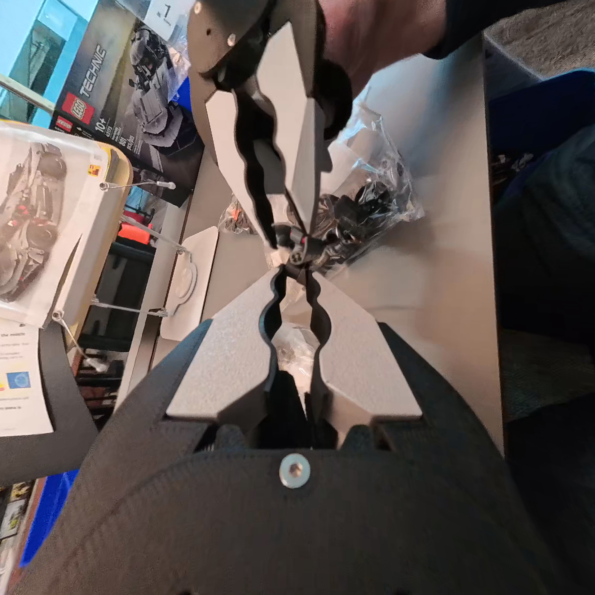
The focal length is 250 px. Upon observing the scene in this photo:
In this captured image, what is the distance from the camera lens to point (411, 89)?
0.852 ft

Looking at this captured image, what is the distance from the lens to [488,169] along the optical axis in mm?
194

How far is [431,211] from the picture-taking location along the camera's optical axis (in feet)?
0.71

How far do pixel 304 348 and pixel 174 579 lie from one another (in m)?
0.23

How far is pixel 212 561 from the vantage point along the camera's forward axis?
39mm

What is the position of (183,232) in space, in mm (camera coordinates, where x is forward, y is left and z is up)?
(613, 280, 160)

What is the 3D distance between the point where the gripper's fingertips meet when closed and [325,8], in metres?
0.16

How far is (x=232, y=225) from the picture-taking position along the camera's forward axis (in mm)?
406

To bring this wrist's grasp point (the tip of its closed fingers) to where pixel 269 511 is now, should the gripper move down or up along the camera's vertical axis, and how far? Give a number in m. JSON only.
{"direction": "down", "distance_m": 0.053}

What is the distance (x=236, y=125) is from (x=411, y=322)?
0.610ft

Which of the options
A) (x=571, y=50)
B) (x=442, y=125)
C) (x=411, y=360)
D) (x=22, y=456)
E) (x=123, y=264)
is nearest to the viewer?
(x=411, y=360)

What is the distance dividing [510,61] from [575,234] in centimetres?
59.9

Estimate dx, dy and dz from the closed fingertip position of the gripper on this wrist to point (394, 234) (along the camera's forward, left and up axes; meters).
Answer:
(0.081, -0.090, 0.043)

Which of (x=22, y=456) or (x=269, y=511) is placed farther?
(x=22, y=456)

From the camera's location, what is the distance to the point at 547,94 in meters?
0.58

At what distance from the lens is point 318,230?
0.25 m

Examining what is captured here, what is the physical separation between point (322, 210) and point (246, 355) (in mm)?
207

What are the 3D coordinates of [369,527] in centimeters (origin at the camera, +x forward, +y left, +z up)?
(4.2, -1.2, -3.9)

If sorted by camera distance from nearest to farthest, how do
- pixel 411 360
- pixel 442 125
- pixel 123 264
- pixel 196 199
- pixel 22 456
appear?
pixel 411 360 → pixel 442 125 → pixel 22 456 → pixel 196 199 → pixel 123 264

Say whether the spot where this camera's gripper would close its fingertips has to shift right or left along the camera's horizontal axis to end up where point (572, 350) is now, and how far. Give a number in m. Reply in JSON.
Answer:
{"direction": "right", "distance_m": 0.390}

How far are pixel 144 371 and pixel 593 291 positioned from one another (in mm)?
725

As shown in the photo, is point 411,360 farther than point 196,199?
No

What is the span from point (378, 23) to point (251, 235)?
0.895ft

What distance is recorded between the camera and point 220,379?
7.2 centimetres

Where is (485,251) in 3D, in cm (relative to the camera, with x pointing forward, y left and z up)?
(18.1, -13.7, 3.3)

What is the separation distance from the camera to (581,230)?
25.1 centimetres

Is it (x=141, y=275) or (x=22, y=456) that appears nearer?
(x=22, y=456)
